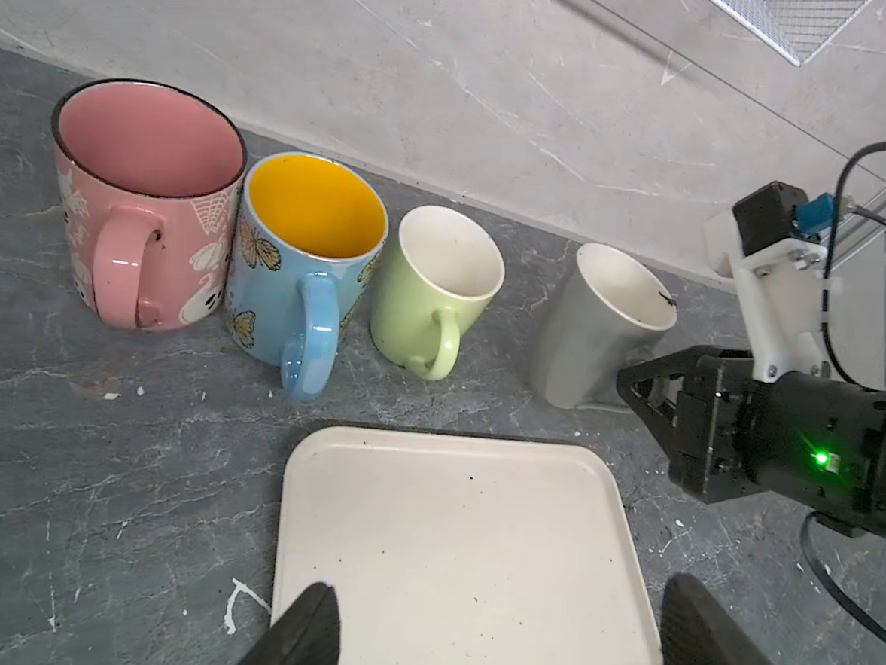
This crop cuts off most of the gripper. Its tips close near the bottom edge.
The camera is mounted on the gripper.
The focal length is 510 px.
How much more forward travel do the fingers need to be level with the grey mug at (x=595, y=327)? Answer in a sentence. -> Depth-wise, along the approach, the grey mug at (x=595, y=327) lies in front of the fingers by 248 millimetres.
Is the grey mug at (x=595, y=327) left or right of the robot hand? Answer in a sentence. -> In the photo, the grey mug at (x=595, y=327) is found to the right of the gripper.
